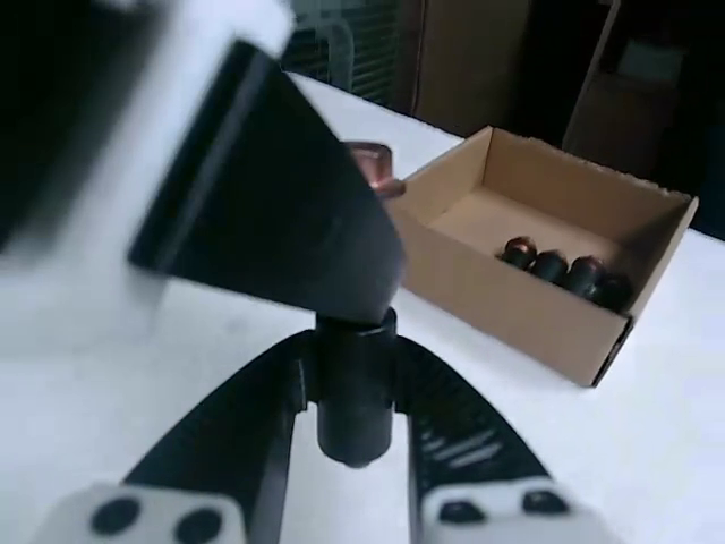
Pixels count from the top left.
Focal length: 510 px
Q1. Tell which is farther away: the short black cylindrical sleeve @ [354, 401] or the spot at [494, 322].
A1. the spot at [494, 322]

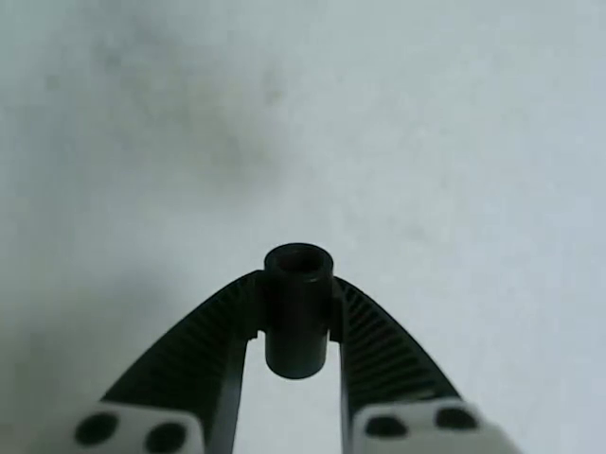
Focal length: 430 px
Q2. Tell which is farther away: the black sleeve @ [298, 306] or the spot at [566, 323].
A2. the spot at [566, 323]

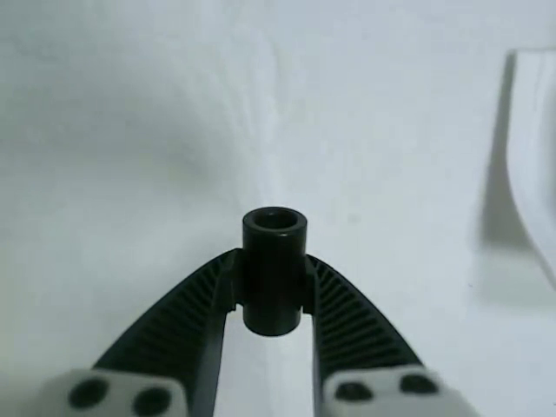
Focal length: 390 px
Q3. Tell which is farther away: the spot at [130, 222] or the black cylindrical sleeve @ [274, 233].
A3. the spot at [130, 222]

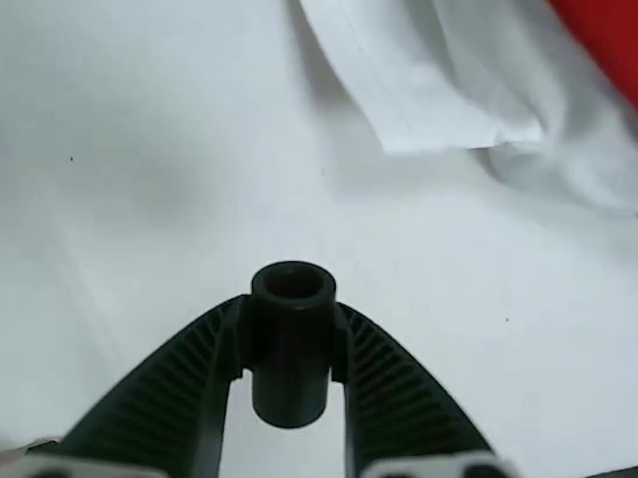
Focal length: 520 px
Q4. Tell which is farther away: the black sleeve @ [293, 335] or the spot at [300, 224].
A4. the spot at [300, 224]

